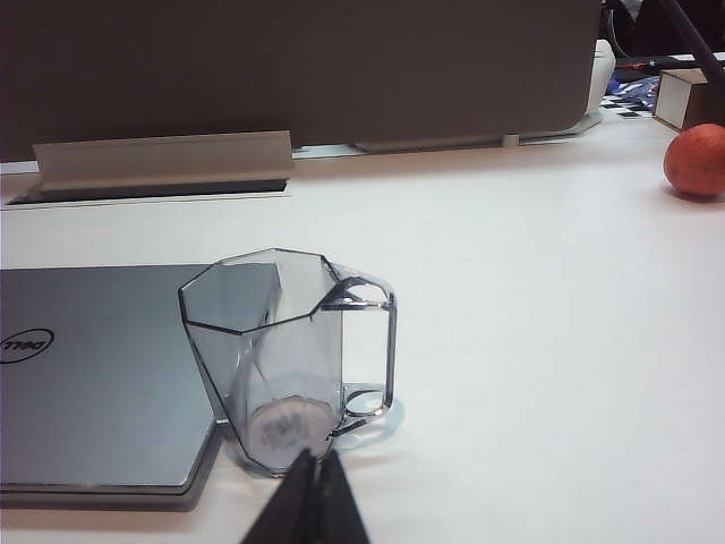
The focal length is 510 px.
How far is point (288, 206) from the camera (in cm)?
61.4
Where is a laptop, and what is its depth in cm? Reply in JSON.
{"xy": [109, 422], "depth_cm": 29.8}
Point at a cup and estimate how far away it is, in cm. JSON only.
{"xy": [263, 311], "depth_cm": 30.9}
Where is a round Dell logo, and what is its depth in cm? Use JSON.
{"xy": [20, 346], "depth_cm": 36.5}
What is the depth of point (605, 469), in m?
0.271
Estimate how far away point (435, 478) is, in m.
0.272
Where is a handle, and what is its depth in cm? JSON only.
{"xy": [338, 300], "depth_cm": 24.3}
